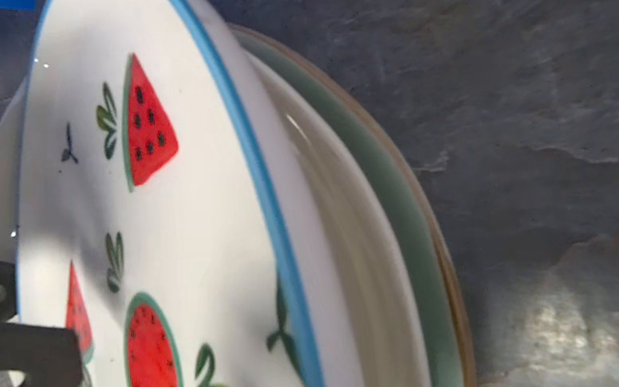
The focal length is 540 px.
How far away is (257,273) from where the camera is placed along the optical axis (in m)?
0.099

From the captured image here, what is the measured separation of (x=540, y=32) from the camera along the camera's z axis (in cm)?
13.9

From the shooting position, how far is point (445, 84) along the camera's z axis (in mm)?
153

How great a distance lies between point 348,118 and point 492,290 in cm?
6.2

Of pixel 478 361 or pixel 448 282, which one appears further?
pixel 478 361

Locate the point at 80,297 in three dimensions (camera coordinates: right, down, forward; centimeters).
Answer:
(-8.0, 3.4, 17.9)

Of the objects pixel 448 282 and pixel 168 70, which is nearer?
pixel 168 70

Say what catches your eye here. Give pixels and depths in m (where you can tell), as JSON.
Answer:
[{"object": "cream plate", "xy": [336, 180]}, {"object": "mint-green plate", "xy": [405, 230], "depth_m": 0.136}]

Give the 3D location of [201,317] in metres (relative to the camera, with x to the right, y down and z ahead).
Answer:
(-0.025, 0.026, 0.120)

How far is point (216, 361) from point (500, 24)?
10.5cm

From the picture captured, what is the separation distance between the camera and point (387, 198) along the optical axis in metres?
0.136

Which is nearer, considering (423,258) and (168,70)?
(168,70)

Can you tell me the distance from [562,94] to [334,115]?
0.056 metres

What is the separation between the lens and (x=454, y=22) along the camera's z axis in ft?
0.486

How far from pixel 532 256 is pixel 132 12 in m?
0.117

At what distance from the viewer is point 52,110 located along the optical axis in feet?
0.555

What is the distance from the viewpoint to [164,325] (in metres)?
0.134

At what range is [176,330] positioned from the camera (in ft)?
0.426
